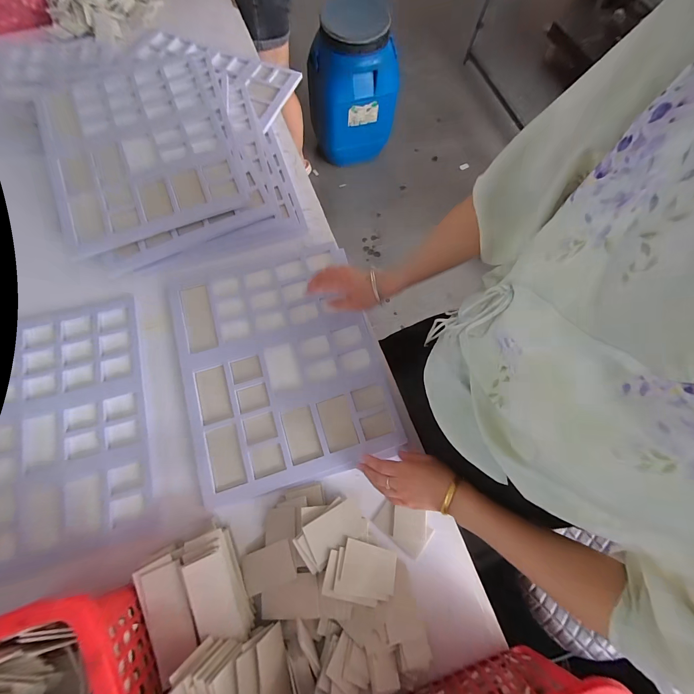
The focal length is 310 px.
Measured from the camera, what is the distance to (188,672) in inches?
14.50

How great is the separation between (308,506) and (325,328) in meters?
0.31

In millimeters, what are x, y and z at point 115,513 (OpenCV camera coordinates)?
(-374, 269, 494)

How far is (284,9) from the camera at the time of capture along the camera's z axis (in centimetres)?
100.8

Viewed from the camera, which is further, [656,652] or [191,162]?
[191,162]

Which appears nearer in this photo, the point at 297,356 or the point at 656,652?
the point at 656,652

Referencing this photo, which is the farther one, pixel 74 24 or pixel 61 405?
pixel 74 24

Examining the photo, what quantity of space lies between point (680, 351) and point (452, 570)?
0.47 meters

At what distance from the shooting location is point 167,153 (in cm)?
62.5

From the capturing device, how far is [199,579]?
1.453 feet

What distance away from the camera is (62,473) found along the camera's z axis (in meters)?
0.51

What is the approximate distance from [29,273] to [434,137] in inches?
77.49

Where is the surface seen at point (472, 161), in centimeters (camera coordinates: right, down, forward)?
(71.1, -105.5, 173.6)

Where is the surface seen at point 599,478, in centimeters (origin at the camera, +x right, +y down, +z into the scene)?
(16.8, 8.8, 20.4)

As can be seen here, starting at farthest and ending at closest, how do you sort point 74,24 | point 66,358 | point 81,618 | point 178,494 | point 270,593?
point 74,24 > point 66,358 > point 178,494 > point 270,593 > point 81,618

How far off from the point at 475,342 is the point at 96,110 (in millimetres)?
910

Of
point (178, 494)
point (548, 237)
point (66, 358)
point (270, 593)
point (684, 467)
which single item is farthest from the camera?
point (66, 358)

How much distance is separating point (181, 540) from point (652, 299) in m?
0.64

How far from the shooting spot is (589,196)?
0.21 meters

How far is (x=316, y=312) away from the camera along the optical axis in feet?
1.98

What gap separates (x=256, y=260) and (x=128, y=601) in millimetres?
593

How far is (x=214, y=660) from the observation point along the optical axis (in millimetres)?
382

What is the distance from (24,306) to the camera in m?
0.57
